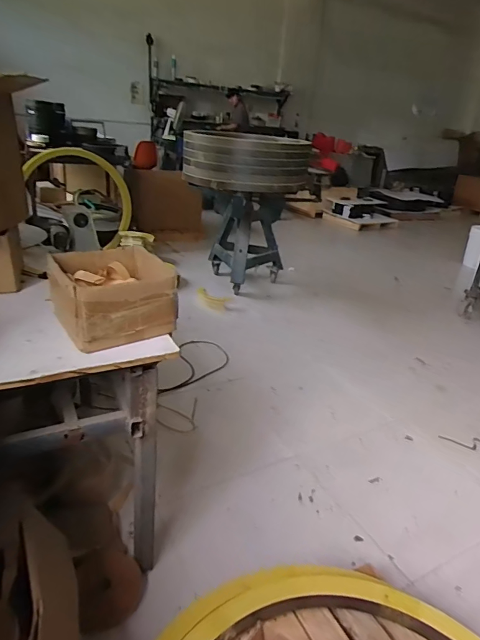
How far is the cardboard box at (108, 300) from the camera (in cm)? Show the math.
Endpoints: (50, 299), (177, 299)
Physical size ≈ 31.1 cm
Apparent size = 177 - 50 = 127 px
Focal length ≈ 440 px
Distance from the camera = focal length × physical size / apparent size = 440 × 31.1 / 127 = 107.7 cm
